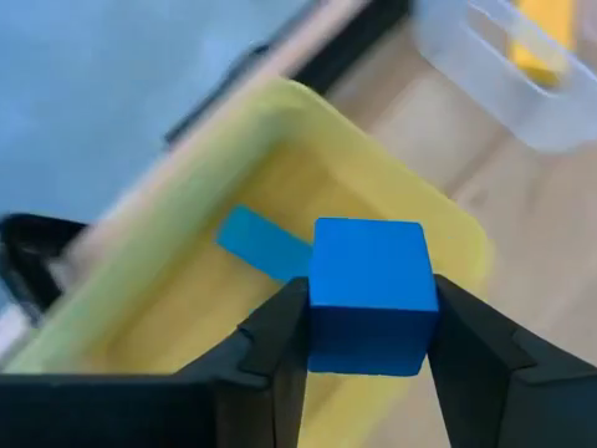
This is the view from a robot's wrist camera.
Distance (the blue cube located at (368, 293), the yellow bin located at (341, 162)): 6 inches
